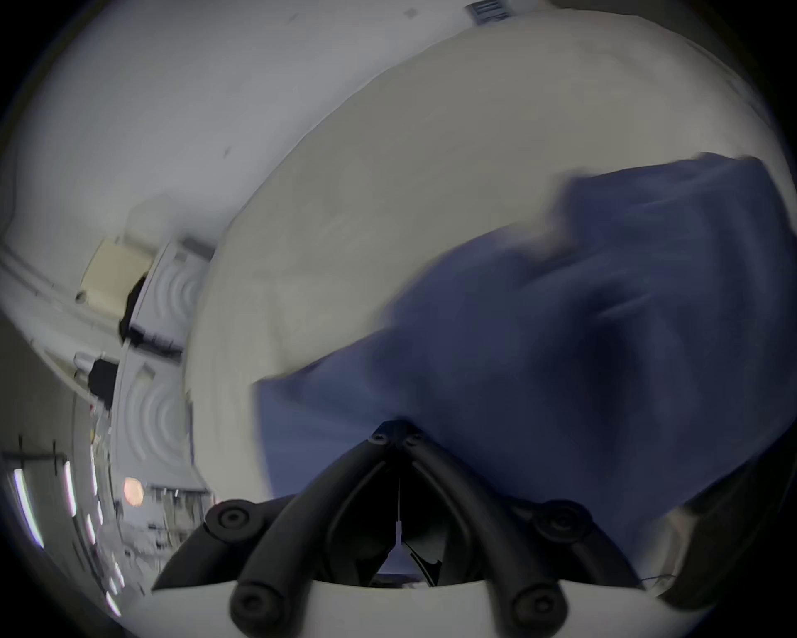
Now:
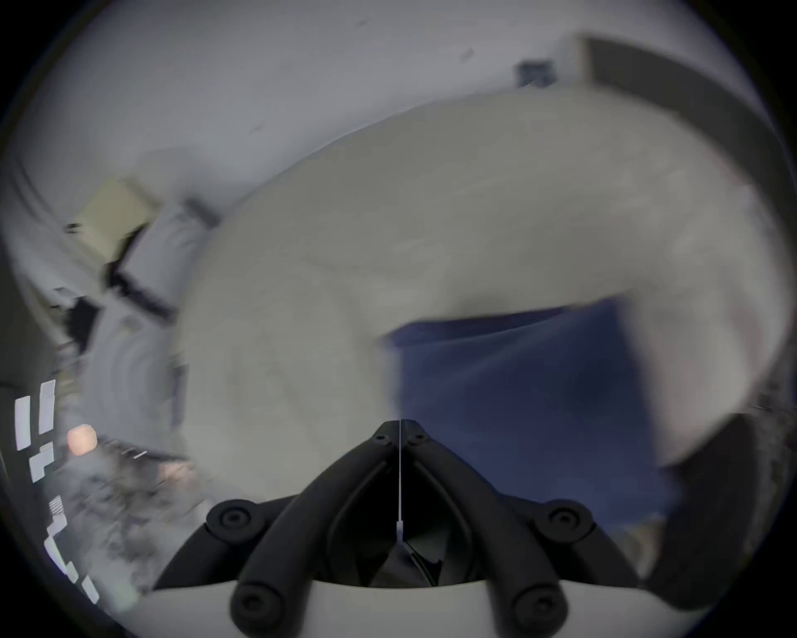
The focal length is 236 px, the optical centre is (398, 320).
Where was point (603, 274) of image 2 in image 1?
[394, 295]
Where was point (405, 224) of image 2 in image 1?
[262, 290]
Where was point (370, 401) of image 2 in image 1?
[248, 456]
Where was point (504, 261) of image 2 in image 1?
[309, 312]
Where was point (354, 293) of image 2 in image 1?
[237, 363]
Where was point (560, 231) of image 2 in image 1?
[358, 257]
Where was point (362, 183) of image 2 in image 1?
[251, 250]
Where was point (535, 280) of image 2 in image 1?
[327, 327]
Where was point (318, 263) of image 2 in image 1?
[224, 337]
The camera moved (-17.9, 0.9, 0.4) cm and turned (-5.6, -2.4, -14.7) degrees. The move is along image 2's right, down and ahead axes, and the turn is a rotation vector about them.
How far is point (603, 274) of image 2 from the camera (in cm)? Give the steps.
In image 1: (394, 295)
Lens distortion: too large to triangulate
Depth ≈ 16.2 cm
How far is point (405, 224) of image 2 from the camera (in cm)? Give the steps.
In image 1: (262, 290)
Lens distortion: too large to triangulate
Depth ≈ 31.2 cm
